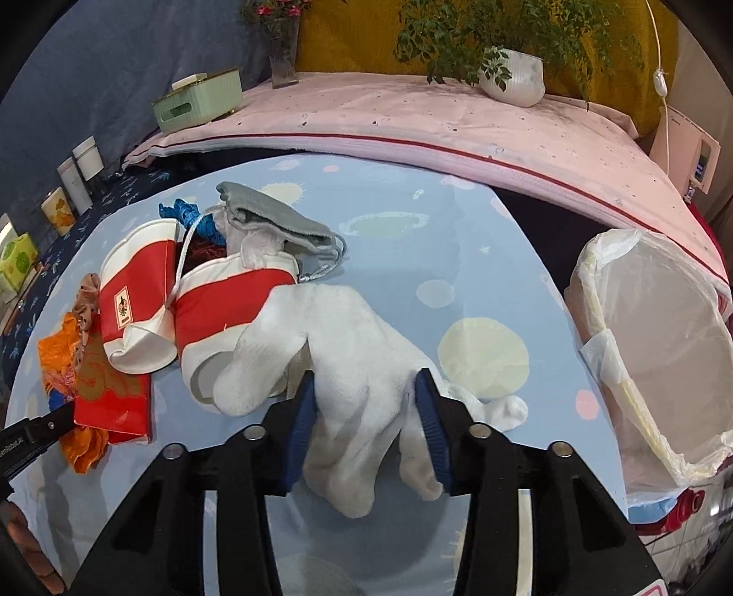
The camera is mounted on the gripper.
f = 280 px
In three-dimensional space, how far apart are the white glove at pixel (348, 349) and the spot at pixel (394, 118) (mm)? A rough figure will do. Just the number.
305
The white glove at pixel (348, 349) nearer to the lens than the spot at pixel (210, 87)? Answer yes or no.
yes
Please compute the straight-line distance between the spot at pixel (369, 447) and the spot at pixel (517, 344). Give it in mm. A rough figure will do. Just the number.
104
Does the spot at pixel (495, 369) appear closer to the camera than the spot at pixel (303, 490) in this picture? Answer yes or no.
no
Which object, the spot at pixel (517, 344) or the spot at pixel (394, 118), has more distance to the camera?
spot at pixel (394, 118)
